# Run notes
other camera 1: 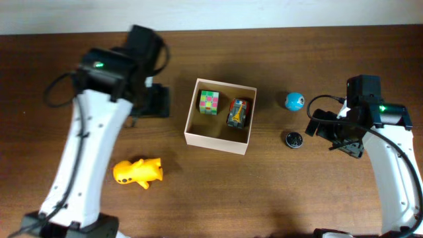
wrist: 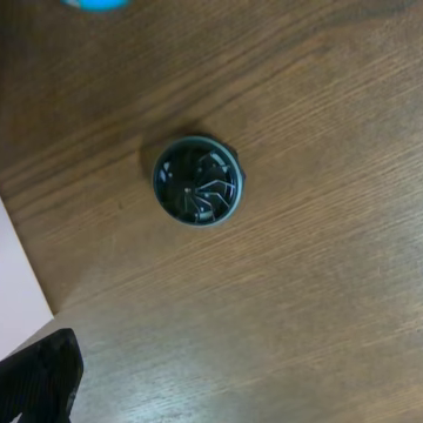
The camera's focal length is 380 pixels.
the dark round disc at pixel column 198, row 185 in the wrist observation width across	5.2cm
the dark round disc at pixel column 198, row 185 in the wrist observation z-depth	21.6cm
